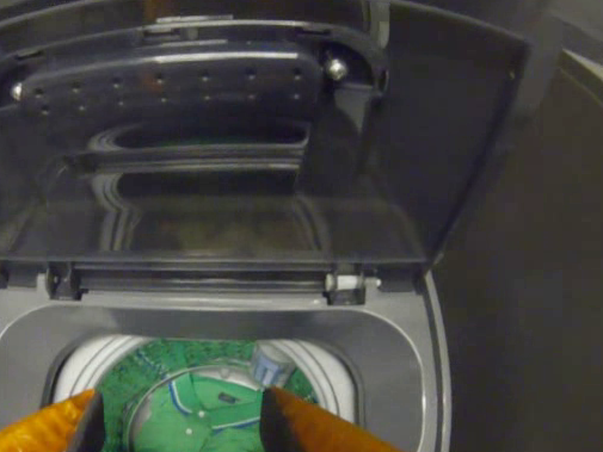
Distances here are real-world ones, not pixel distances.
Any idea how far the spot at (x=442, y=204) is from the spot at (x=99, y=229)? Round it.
approx. 20 cm
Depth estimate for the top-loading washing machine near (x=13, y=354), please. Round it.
approx. 19 cm
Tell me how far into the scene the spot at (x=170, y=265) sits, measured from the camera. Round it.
approx. 23 cm
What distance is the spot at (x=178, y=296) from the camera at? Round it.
approx. 23 cm
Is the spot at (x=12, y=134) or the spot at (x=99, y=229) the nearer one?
the spot at (x=12, y=134)
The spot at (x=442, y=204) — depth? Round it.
approx. 22 cm
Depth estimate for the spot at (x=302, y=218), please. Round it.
approx. 22 cm
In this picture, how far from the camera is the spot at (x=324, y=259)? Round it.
approx. 24 cm
